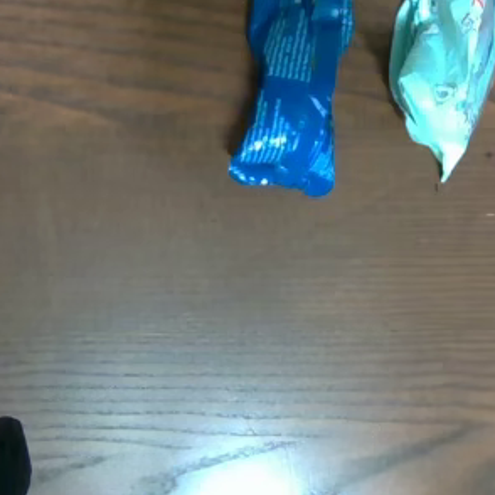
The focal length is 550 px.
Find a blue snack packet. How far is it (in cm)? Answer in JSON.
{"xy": [302, 4], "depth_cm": 27.6}
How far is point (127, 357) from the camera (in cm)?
29.8
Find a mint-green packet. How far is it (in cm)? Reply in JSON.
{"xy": [455, 9], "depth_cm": 27.8}
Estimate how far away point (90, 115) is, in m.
0.289
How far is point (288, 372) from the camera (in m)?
0.312
